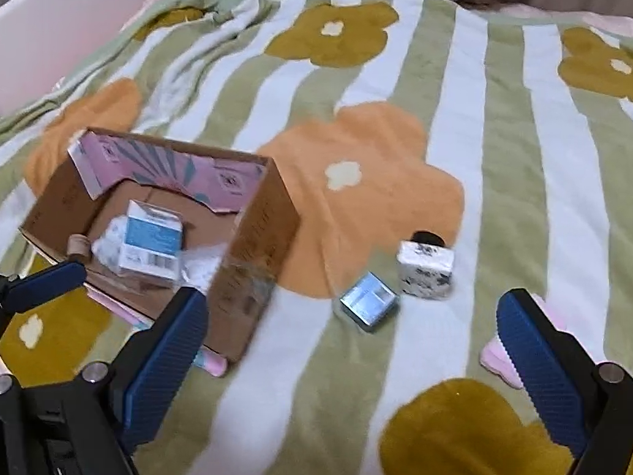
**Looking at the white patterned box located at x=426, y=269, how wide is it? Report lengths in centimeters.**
About 4.4 cm.

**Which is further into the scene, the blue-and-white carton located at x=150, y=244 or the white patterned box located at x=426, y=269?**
The blue-and-white carton is further.

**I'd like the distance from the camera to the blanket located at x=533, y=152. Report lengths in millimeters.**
Approximately 394 mm.

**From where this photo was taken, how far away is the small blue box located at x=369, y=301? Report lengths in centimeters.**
It's 31.0 cm away.

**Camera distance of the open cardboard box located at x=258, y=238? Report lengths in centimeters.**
It's about 31.5 cm away.

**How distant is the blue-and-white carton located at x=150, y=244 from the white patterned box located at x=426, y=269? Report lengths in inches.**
I get 11.1 in.

